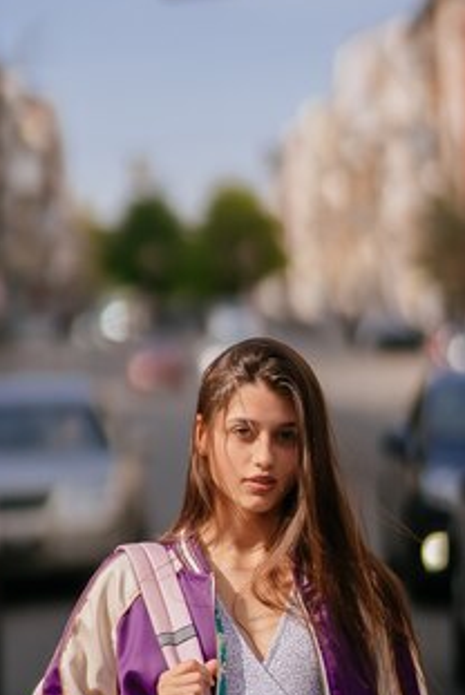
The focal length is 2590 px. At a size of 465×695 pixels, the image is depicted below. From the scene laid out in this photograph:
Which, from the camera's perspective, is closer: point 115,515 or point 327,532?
point 327,532

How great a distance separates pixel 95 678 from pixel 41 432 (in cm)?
1576

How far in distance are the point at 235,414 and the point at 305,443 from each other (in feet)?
0.34

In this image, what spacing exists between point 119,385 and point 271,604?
234ft

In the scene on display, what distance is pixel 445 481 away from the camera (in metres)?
16.9

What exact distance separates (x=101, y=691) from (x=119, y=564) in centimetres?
18

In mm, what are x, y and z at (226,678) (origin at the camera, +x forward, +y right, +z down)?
(3443, -7, 440)

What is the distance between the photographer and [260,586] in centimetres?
353

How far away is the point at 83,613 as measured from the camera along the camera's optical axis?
356 centimetres

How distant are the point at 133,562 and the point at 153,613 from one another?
107 millimetres

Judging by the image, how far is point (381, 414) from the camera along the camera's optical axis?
49.9m

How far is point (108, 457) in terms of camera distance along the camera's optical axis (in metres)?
18.7

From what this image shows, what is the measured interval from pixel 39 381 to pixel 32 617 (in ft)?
14.5

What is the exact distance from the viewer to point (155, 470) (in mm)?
33485

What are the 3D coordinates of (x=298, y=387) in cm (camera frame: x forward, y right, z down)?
(357, 9, 6)

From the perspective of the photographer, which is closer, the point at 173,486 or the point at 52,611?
the point at 52,611

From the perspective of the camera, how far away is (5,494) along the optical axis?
58.8 ft

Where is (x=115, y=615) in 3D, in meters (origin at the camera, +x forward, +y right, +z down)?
(3.54, -0.16, 0.37)

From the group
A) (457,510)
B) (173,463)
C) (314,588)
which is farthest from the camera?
(173,463)

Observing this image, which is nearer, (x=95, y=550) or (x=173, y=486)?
(x=95, y=550)

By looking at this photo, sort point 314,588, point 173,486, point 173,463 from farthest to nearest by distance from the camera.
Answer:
point 173,463 → point 173,486 → point 314,588

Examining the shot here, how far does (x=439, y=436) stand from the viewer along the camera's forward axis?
18.2 meters

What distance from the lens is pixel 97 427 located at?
1931cm
